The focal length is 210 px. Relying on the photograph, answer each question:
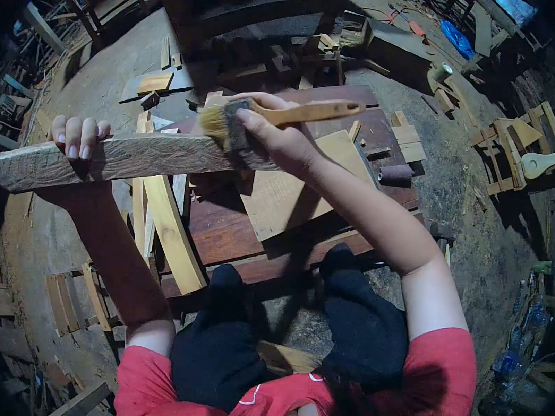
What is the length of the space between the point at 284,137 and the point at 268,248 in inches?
14.51

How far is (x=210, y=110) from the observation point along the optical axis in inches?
8.59

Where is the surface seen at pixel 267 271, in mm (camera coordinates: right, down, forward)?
(-24, 155, 508)

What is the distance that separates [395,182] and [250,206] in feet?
1.332

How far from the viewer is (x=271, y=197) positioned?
479mm

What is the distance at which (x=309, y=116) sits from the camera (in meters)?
0.198

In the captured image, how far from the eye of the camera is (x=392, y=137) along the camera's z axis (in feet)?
1.894

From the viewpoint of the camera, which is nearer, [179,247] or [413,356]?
[413,356]

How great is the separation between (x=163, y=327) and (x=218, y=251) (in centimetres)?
30.1

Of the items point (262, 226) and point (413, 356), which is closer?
point (413, 356)

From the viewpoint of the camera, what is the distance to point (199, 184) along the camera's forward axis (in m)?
0.546

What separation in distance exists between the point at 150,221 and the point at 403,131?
2.739ft

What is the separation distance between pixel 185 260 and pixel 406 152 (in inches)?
27.83

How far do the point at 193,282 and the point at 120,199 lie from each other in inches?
20.00

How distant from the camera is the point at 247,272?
50.3 centimetres

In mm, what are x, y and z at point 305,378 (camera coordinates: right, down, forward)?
(32, 196, 185)

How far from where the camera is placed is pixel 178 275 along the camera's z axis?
0.444 meters

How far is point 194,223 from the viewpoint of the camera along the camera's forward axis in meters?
0.533

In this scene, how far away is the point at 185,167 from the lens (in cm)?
20.6

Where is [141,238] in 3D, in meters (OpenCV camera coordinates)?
(-0.368, 0.081, 0.487)
